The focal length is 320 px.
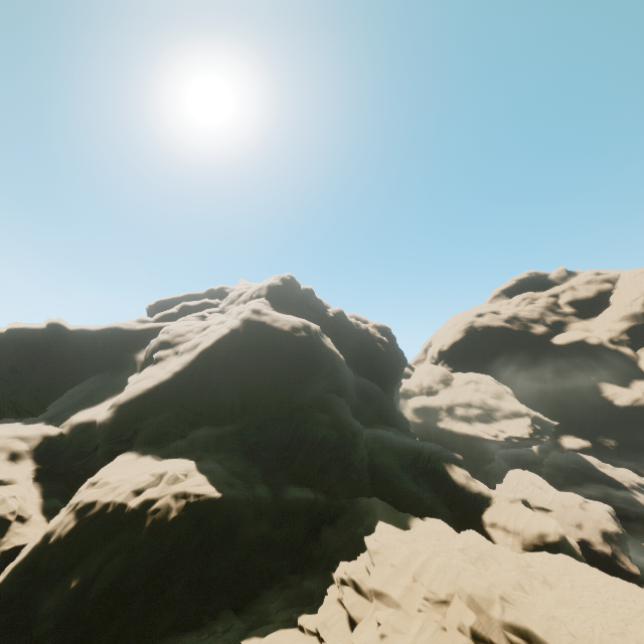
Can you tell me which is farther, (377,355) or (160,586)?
(377,355)

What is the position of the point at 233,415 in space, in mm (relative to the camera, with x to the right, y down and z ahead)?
(-8451, 8934, 30906)

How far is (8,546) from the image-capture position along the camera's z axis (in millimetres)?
17891

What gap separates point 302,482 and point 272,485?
2733mm

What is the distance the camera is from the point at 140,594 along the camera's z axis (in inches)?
613

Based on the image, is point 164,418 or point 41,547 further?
point 164,418

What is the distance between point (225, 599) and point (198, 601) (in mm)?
1678

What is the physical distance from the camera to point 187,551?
17.6m

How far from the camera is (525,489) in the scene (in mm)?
49906

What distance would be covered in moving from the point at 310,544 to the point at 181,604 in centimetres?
879

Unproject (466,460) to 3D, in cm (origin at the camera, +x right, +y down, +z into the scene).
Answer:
(3206, 3072, 7150)

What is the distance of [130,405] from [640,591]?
129 feet

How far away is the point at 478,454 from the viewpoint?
6938 cm

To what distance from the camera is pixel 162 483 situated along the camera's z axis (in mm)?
19219

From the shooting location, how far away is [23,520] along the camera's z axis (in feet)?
64.5

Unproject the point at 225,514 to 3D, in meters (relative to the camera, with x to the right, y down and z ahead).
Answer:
(-5.88, 11.80, 19.72)

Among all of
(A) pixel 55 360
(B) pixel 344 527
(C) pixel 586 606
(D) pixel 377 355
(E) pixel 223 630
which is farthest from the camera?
(D) pixel 377 355

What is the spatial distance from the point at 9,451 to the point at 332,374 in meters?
28.3

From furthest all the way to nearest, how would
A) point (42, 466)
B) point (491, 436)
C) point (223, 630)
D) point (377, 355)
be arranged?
point (491, 436)
point (377, 355)
point (42, 466)
point (223, 630)

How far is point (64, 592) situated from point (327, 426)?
20.9 meters

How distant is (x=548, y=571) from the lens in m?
20.7

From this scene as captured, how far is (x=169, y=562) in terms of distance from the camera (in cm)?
1678

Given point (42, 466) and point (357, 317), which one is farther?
point (357, 317)
